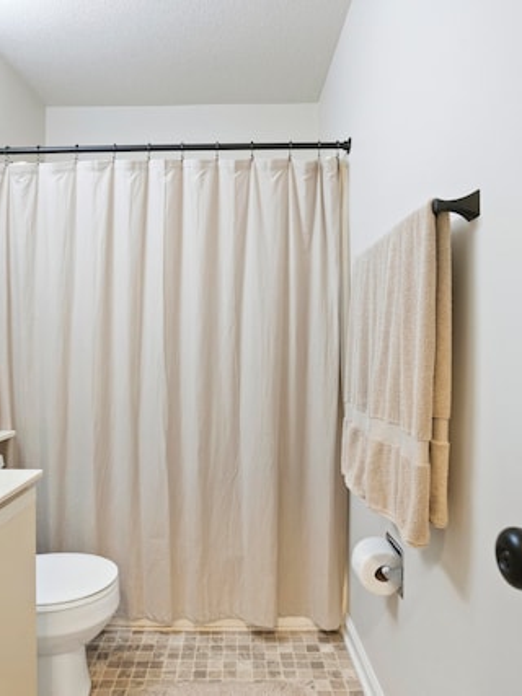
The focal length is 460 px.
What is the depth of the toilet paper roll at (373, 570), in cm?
129.9
